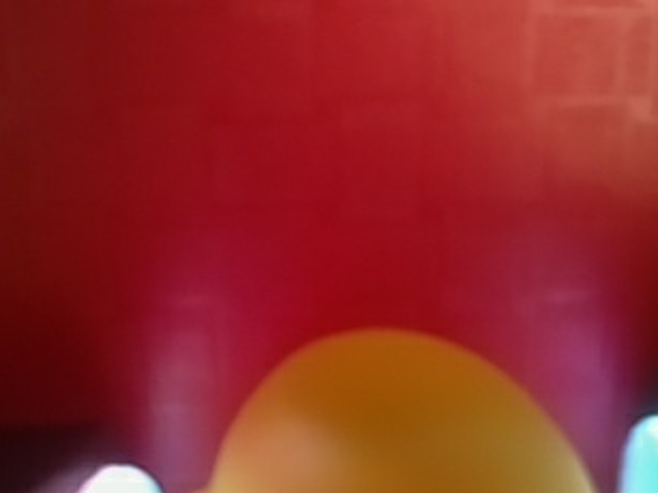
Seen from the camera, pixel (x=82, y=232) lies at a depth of 0.07m.
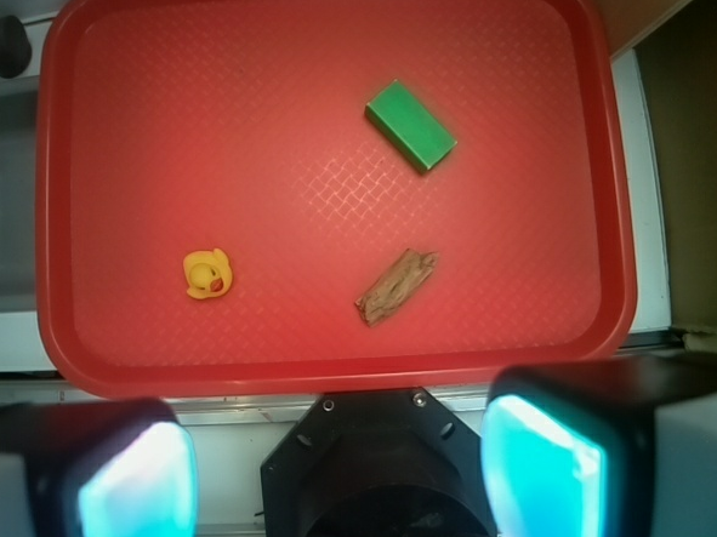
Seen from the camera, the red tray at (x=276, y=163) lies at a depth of 0.27m.
